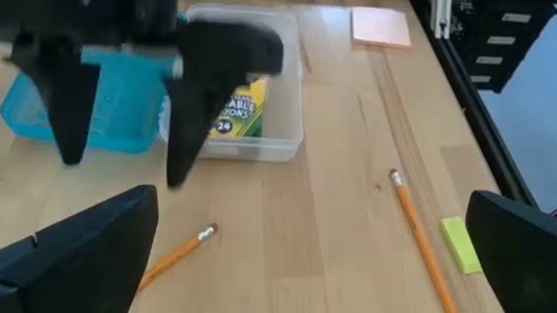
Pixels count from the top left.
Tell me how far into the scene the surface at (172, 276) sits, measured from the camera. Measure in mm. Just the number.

334

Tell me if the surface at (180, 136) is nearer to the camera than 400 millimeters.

Yep.

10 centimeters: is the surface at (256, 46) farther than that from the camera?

Yep.

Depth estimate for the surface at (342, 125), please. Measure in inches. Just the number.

17.9

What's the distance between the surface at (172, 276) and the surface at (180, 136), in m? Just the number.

0.139

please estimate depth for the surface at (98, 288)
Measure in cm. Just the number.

8.0

